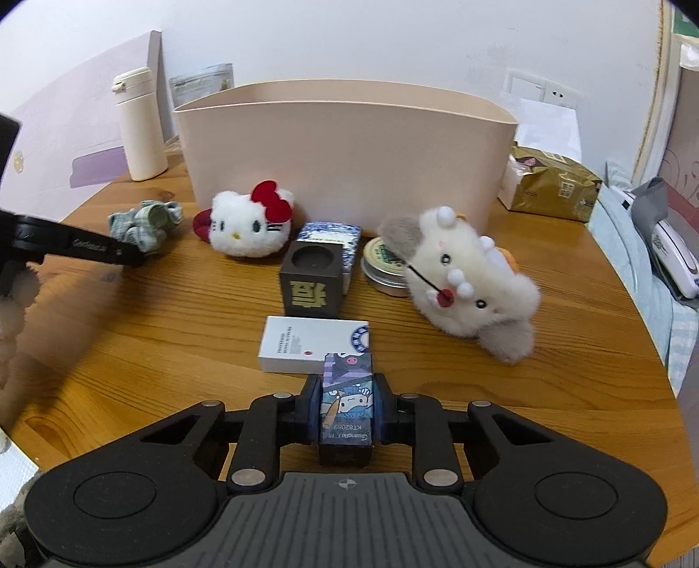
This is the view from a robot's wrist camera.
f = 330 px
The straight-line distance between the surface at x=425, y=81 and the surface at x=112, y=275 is 63 centimeters.
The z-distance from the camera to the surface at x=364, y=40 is 48 centimeters.
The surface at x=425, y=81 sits 53 centimeters from the camera.
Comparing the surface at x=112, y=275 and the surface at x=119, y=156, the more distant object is the surface at x=119, y=156.
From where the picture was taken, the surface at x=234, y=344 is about 19 centimeters away.
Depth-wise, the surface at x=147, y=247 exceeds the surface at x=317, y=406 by 12 centimeters.
